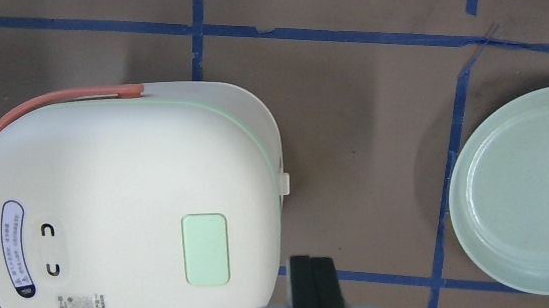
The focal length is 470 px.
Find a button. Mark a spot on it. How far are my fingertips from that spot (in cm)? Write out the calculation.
Where the fingertips would meet: at (309, 285), depth ≈ 16.0 cm
Button: at (205, 245), depth ≈ 27.2 cm
Ahead = object depth − fingertip depth = 27.2 − 16.0 = 11.2 cm
Right of the fingertips ≈ -5.2 cm
Down from the fingertips ≈ 1.7 cm
Total distance = √(ahead² + right² + down²) = √(11.2² + (-5.2)² + 1.7²) = 12.5 cm
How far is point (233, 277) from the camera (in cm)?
27.8
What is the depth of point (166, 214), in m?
0.269
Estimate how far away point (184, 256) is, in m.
0.275
